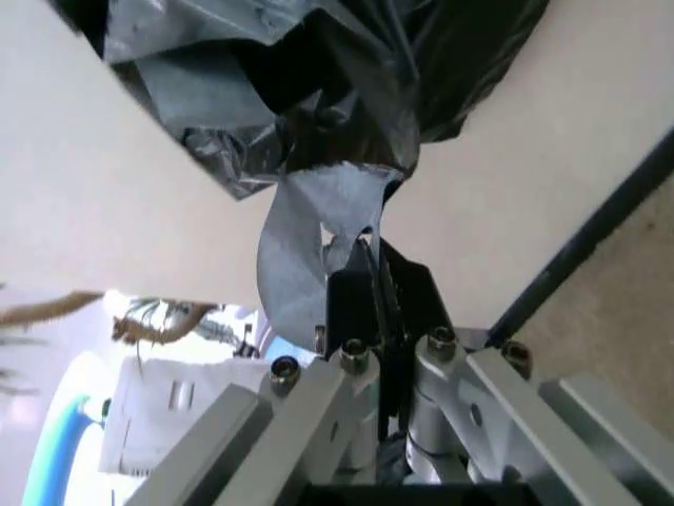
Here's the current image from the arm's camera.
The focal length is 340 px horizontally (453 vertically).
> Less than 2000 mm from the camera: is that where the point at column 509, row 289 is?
Yes.
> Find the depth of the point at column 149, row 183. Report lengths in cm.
Around 47.8 cm.
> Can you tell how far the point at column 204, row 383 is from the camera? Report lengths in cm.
Around 121.5 cm.
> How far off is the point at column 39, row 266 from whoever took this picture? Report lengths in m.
Around 0.590 m.
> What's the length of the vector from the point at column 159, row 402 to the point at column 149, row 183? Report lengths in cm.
Around 87.0 cm.
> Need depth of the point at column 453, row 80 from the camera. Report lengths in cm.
Around 33.5 cm.
